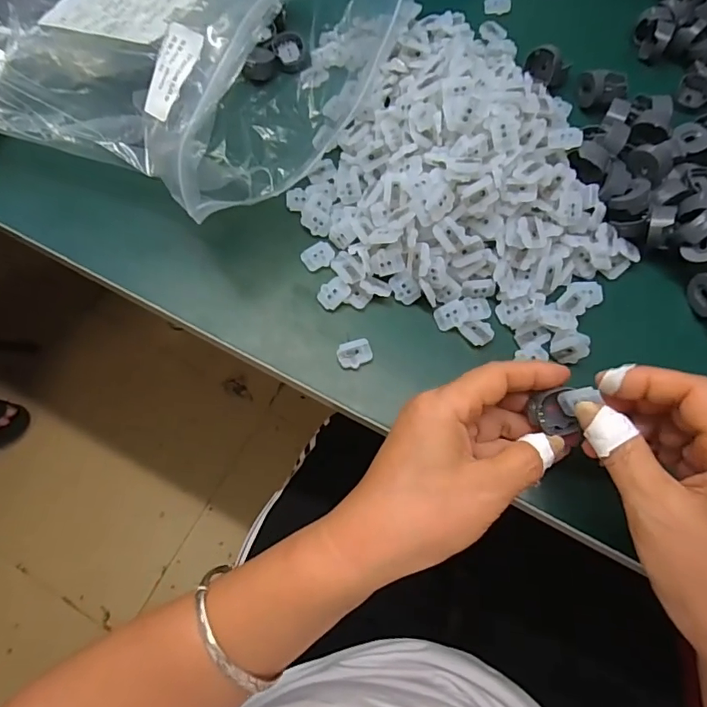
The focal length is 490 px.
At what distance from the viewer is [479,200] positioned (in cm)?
30.3

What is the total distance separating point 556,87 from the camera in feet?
1.32

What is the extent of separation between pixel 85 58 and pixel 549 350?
0.42 metres

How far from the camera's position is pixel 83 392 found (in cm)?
105.3

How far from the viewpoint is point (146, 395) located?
1.05 m

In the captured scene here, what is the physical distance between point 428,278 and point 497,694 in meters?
0.33

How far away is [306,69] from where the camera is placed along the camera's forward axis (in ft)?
1.34

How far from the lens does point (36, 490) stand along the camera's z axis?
100.2 cm

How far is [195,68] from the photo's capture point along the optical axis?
0.27 metres

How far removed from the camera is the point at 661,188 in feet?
1.13

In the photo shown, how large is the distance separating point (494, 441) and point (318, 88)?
0.31 meters

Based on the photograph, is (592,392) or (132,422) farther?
(132,422)

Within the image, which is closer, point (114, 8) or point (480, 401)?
point (480, 401)

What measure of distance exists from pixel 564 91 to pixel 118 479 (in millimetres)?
1018

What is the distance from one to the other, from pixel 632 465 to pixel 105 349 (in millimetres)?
1064

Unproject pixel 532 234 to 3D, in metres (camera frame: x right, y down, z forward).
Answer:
(0.115, -0.077, 0.316)

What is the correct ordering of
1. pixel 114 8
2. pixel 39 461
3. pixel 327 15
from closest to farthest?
pixel 114 8, pixel 327 15, pixel 39 461

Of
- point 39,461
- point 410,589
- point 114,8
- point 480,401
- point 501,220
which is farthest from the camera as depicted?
point 39,461

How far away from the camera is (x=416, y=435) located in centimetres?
23.1

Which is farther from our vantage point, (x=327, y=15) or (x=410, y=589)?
(x=410, y=589)

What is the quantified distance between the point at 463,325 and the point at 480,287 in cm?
2.8

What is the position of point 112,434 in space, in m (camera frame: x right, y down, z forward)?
(-0.507, 0.170, 1.038)

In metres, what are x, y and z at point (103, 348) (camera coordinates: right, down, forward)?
(-0.537, -0.011, 1.060)
